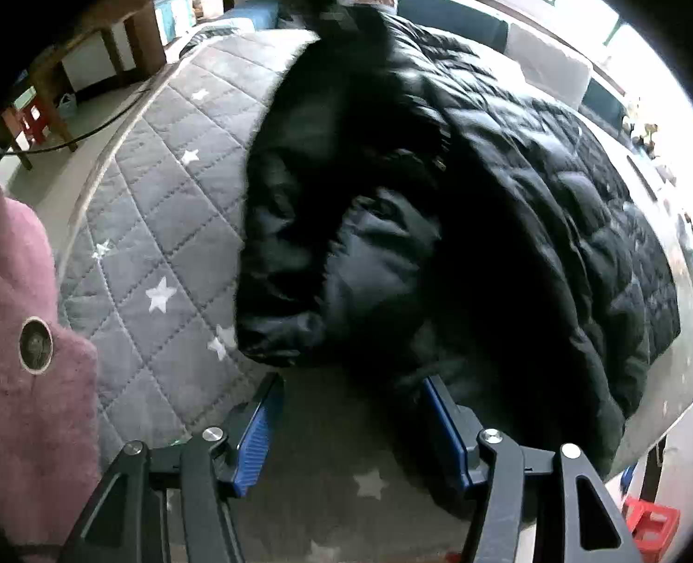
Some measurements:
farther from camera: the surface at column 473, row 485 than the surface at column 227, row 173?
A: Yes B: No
B
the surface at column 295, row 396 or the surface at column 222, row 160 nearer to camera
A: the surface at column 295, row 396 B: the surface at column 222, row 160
A
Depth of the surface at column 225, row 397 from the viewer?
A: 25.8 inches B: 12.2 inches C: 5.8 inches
C
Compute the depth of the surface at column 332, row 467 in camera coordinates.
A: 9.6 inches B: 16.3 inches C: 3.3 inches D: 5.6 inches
D
